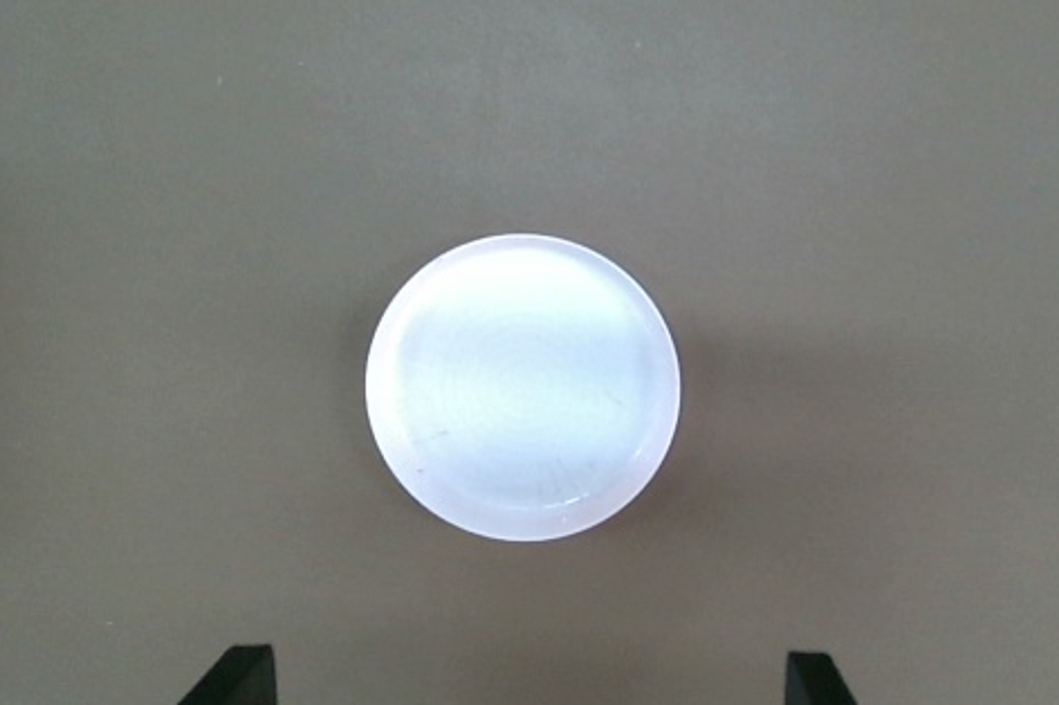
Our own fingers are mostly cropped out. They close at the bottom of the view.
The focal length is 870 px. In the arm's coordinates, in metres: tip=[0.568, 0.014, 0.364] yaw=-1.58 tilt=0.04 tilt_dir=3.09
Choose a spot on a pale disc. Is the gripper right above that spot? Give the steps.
Pale disc: pixel (526, 387)
Going straight down, the gripper lands at: (572, 361)
Offset right in the picture ≈ -0.029 m
Offset up in the picture ≈ -0.015 m
Picture right, in the arm's axes = (cos(yaw), sin(yaw)) = (cos(-1.58), sin(-1.58)) = (-0.009, -1.000)
Picture up, in the arm's axes = (-sin(yaw), cos(yaw)) = (1.000, -0.009)
Move = offset right × picture right + offset up × picture up = -0.029 × (-0.009, -1.000) + (-0.015) × (1.000, -0.009) = (-0.015, 0.029) m
Goal = tip + move = (0.568, 0.014) + (-0.015, 0.029) = (0.553, 0.043) m
Length of the move = √((-0.015)² + 0.029²) = 0.033 m
Lined up (within 0.02 m)? 0.033 ≥ 0.02, so no
